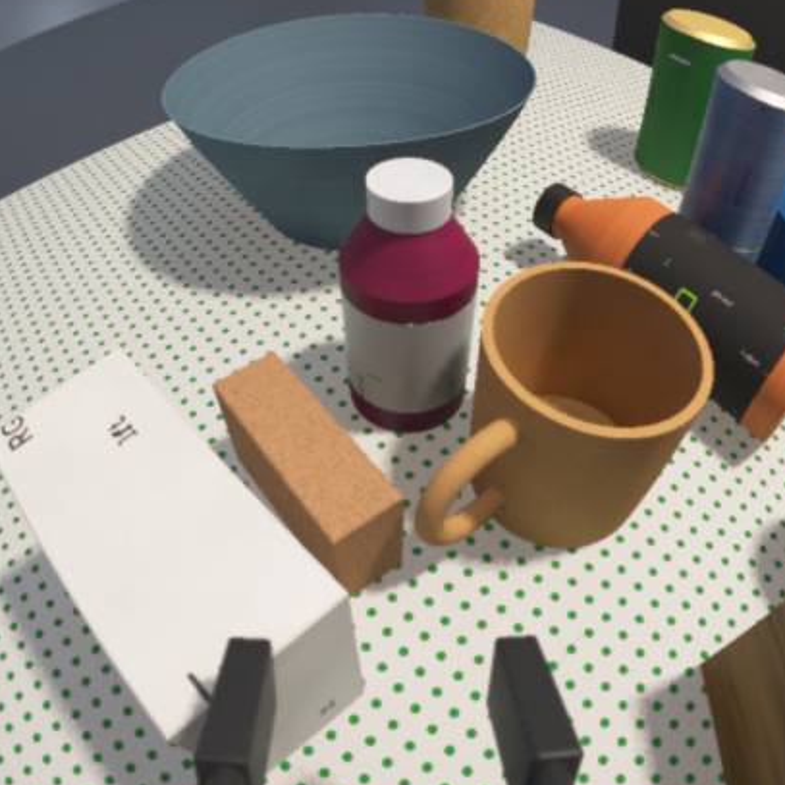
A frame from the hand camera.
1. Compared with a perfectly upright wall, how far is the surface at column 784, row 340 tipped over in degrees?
roughly 57 degrees
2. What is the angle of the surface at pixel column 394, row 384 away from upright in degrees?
roughly 0 degrees
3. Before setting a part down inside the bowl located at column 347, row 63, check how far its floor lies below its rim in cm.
roughly 9.0 centimeters
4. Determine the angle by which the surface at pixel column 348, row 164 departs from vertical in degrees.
roughly 23 degrees
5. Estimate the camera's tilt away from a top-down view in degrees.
roughly 40 degrees
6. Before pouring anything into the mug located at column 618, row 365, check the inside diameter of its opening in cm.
roughly 7.5 centimeters
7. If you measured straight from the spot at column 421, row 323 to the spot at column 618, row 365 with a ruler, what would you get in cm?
roughly 9.1 centimeters
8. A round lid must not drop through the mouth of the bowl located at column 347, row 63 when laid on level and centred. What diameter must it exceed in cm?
roughly 21.0 centimeters
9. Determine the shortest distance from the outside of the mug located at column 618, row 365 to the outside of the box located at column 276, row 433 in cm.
roughly 0.4 centimeters
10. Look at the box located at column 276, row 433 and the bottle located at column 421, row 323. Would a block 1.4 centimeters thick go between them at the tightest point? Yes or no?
yes
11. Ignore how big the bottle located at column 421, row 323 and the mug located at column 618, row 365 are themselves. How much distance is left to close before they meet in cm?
roughly 1.1 centimeters
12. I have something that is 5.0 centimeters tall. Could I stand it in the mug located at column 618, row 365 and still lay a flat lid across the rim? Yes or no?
yes
